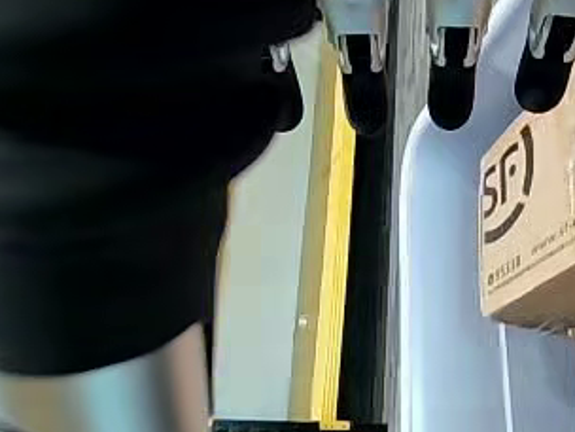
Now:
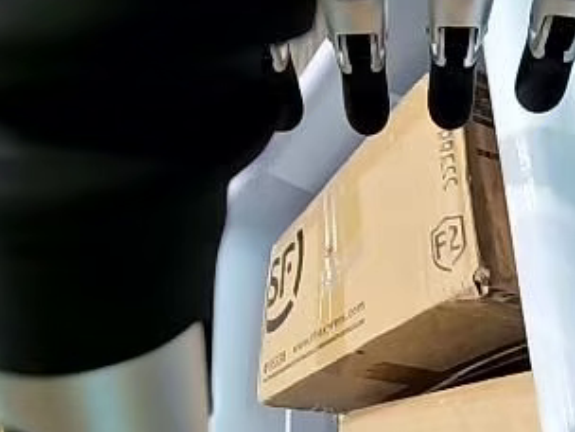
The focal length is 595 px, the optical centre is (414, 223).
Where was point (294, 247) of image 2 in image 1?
[517, 147]
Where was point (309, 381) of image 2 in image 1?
[559, 280]
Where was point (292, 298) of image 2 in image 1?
[522, 199]
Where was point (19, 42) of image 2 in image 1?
on the gripper
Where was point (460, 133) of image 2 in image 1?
out of view
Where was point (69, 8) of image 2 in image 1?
on the gripper
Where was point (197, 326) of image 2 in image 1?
on the gripper
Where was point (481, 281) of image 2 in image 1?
out of view
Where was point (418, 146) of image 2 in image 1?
out of view
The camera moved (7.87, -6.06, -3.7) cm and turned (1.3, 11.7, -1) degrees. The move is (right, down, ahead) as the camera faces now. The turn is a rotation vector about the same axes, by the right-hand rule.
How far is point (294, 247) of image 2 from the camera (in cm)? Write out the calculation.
Match in image 1: (517, 147)
Lens distortion: small
Without the rotation = (517, 147) rotated by (-1.3, -11.7, 1) degrees = (396, 162)
Parallax in x = 396 - 294 = 102 px
Pixels from centre = 396 - 414 = -18 px
Depth = (focal length · move right - pixels from centre · move ahead) / parallax = (595 · 7.87 - (-18) · (-3.7)) / 102 = (4682.65 - 66.6) / 102 = 4616.05 / 102 = 45.3 cm
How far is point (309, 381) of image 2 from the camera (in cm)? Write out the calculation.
Match in image 1: (559, 280)
Lens distortion: small
Without the rotation = (559, 280) rotated by (-1.3, -11.7, 1) degrees = (434, 293)
Parallax in x = 434 - 309 = 125 px
Pixels from centre = 434 - 414 = 20 px
Depth = (focal length · move right - pixels from centre · move ahead) / parallax = (595 · 7.87 - 20 · (-3.7)) / 125 = (4682.65 - (-74)) / 125 = 4756.65 / 125 = 38.1 cm
